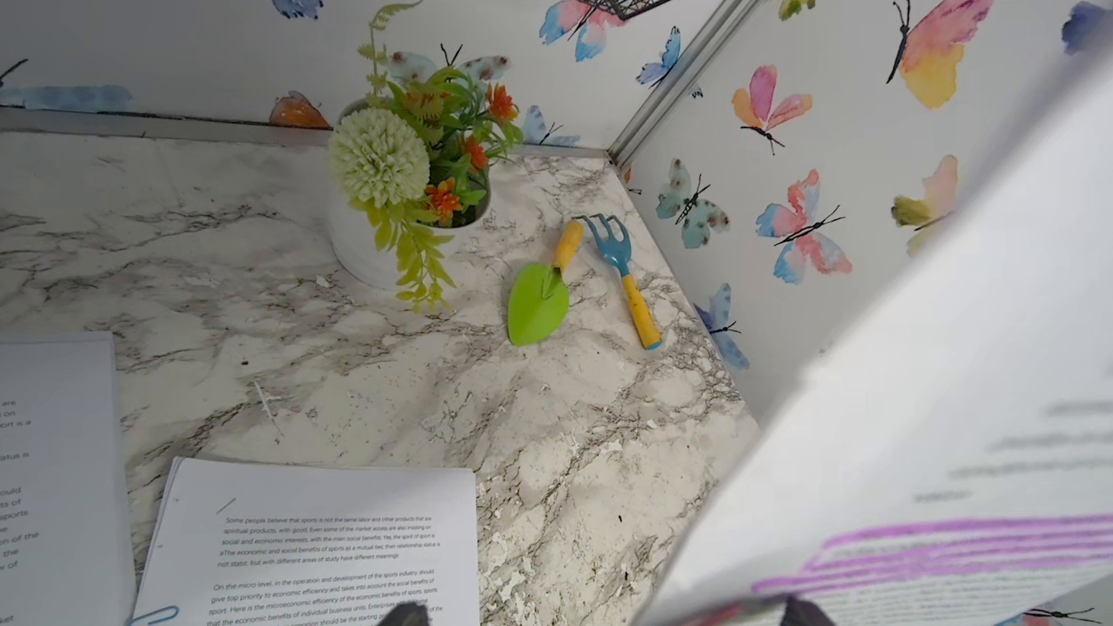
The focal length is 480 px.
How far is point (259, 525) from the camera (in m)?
0.332
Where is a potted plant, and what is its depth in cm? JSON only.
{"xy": [418, 140], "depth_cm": 34.7}
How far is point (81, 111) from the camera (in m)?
0.390
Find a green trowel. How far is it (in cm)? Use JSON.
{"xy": [538, 302], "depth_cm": 55.1}
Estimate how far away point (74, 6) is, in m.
0.340
